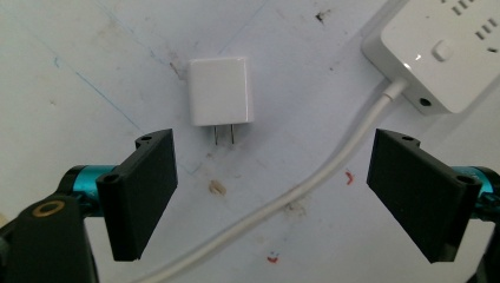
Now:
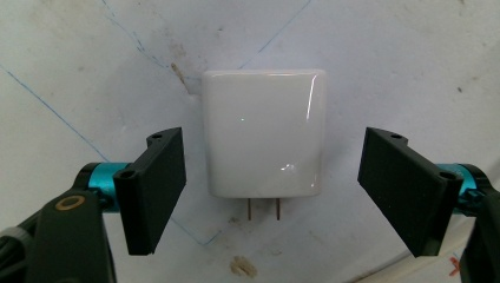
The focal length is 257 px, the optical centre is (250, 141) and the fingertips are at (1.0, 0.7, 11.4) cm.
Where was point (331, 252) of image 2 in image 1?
[272, 173]
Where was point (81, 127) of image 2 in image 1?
[117, 102]
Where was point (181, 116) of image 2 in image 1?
[175, 92]
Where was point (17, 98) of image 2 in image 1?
[79, 87]
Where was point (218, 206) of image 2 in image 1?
[199, 146]
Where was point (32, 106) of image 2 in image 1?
[88, 91]
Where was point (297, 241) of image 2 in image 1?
[250, 166]
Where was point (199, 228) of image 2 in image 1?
[188, 161]
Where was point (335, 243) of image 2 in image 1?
[273, 167]
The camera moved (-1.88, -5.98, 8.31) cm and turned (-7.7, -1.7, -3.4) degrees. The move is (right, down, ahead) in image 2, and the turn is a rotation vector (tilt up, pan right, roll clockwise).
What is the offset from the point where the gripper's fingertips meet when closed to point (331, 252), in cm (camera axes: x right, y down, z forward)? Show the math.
In image 1: (272, 173)
Lens distortion: small
With the camera's turn undone = (272, 173) rotated by (7.7, 1.7, 3.4) degrees = (279, 140)
Shift in y = 140 − 252 = -112 px
Pixels from centre = 140 − 141 = -1 px
Depth = (focal length × move down − pixels from centre × move ahead) ÷ shift = (257 × (-5.98) − (-1) × 8.31) ÷ (-112) = (-1536.86 − (-8.31)) ÷ (-112) = -1528.55 ÷ (-112) = 13.6 cm
Right of the camera = (x − centre x) × depth ÷ focal length = (331 − 250) × 13.6 ÷ 257 = 4.3 cm
Down from the camera = (y − centre y) × depth ÷ focal length = (252 − 141) × 13.6 ÷ 257 = 5.9 cm
From the fingertips = (right, down, depth) − fingertips = (4.3, 5.9, 13.6) − (1.0, 0.7, 11.4) = (3.3, 5.2, 2.2) cm
Between the fingers? no
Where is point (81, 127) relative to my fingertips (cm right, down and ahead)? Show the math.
In image 1: (117, 102)
Lens distortion: small
With the camera's turn undone = (117, 102) rotated by (7.7, 1.7, 3.4) degrees = (126, 59)
Shift in y = 59 − 127 = -68 px
Pixels from centre = 59 − 141 = -82 px
Depth = (focal length × move down − pixels from centre × move ahead) ÷ shift = (257 × (-5.98) − (-82) × 8.31) ÷ (-68) = (-1536.86 − (-681.42)) ÷ (-68) = -855.44 ÷ (-68) = 12.6 cm
Right of the camera = (x − centre x) × depth ÷ focal length = (81 − 250) × 12.6 ÷ 257 = -8.3 cm
Down from the camera = (y − centre y) × depth ÷ focal length = (127 − 141) × 12.6 ÷ 257 = -0.7 cm
From the fingertips = (right, down, depth) − fingertips = (-8.3, -0.7, 12.6) − (1.0, 0.7, 11.4) = (-9.3, -1.4, 1.2) cm
Between the fingers? no
